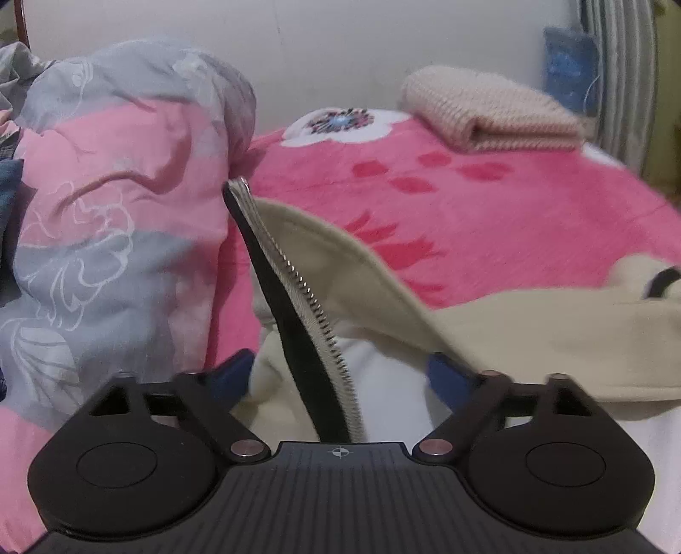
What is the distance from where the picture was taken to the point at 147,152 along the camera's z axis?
9.00 inches

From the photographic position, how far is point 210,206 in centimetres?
26.4

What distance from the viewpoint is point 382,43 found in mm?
977

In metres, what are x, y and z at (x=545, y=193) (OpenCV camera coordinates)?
(0.234, -0.100, 0.306)

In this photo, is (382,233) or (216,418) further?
(382,233)

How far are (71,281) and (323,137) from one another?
1.559 ft

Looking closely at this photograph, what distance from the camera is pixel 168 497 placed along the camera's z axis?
0.139ft

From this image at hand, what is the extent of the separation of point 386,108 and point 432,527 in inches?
53.32

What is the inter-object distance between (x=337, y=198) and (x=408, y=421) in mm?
262

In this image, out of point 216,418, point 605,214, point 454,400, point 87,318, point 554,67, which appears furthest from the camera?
point 554,67

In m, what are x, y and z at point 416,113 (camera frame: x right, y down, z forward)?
(0.133, -0.301, 0.511)

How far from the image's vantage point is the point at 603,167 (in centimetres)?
33.4

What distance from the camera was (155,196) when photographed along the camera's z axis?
0.211 metres

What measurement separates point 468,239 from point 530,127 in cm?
27.4

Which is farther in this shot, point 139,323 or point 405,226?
point 405,226

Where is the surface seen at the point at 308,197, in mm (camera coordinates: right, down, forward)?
(-41, -97, 370)

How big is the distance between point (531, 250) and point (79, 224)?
0.369 meters

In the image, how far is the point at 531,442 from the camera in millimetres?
57

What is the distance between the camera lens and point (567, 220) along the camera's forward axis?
0.873 feet

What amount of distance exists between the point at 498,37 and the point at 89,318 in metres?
1.506

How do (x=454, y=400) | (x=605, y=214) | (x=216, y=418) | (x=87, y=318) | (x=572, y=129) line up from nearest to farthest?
(x=216, y=418)
(x=454, y=400)
(x=87, y=318)
(x=605, y=214)
(x=572, y=129)

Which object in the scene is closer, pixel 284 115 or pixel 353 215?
pixel 353 215

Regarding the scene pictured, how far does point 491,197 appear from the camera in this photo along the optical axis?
317mm
